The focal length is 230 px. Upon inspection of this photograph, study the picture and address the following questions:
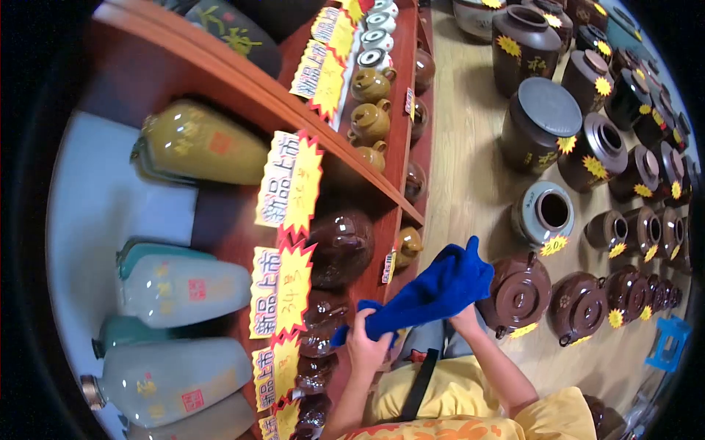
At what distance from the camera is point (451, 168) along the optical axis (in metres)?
1.137

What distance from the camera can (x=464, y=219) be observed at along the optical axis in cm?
110.3

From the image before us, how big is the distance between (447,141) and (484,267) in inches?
38.38

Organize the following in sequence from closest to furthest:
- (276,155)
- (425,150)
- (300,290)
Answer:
(276,155)
(300,290)
(425,150)

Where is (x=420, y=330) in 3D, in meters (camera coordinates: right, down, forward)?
(0.213, 0.359, 0.749)

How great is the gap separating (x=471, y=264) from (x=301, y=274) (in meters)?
0.295

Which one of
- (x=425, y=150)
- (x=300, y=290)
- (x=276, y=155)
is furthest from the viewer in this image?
(x=425, y=150)

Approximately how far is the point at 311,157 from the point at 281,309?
220 mm

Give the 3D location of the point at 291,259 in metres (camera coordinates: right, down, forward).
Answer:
(-0.096, 0.038, 0.298)

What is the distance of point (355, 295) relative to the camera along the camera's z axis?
2.446 feet

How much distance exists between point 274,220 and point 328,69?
258 mm

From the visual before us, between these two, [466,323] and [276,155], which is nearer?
[276,155]

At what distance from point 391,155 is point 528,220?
0.604 meters

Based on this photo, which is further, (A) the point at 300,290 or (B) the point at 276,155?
(A) the point at 300,290

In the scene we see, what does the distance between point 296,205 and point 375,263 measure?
0.498 meters

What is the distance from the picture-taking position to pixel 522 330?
715 mm

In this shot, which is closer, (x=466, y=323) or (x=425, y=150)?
(x=466, y=323)

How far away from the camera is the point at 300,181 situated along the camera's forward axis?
0.296 meters

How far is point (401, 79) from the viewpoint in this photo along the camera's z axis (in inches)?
29.25

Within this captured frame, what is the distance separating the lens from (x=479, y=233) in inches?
41.61

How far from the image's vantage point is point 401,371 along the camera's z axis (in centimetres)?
47.3

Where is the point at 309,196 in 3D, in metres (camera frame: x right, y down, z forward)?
(-0.077, -0.052, 0.324)

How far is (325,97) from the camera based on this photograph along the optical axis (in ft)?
0.999
